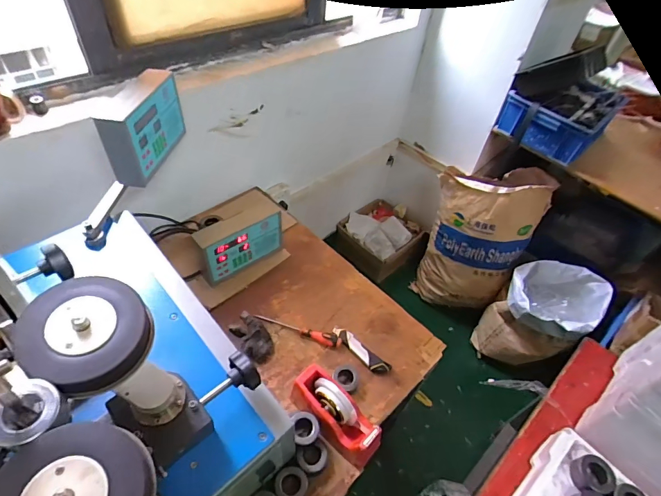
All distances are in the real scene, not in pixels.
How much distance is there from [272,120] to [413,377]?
876 millimetres

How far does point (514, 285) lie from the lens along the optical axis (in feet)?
4.806

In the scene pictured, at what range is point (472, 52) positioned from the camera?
1421mm

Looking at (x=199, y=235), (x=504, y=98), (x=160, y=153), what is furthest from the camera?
(x=504, y=98)

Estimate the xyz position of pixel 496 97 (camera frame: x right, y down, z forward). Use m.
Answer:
(0.581, -0.528, 1.369)

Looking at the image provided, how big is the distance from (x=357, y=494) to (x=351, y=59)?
56.09 inches

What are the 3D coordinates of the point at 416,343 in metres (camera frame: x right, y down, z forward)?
(0.215, 0.241, 0.981)

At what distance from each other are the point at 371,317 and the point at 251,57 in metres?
0.775

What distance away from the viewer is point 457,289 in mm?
1697

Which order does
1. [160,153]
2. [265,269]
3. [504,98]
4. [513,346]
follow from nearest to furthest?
1. [160,153]
2. [265,269]
3. [504,98]
4. [513,346]

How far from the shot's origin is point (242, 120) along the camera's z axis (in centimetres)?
111.6

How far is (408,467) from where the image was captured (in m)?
1.358

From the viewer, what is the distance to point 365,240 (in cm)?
183.2

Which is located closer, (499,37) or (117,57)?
(117,57)

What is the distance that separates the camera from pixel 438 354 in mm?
949

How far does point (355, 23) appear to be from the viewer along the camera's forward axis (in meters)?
1.269

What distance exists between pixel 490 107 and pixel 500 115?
0.151ft

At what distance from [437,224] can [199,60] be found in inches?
41.92

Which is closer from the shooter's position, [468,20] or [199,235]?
[199,235]

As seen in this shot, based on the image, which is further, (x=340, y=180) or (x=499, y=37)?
(x=340, y=180)

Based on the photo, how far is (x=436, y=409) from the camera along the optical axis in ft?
4.909

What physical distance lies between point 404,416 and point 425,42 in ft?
4.589

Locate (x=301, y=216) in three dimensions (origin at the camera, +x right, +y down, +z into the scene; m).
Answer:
(-0.126, -0.135, 1.667)
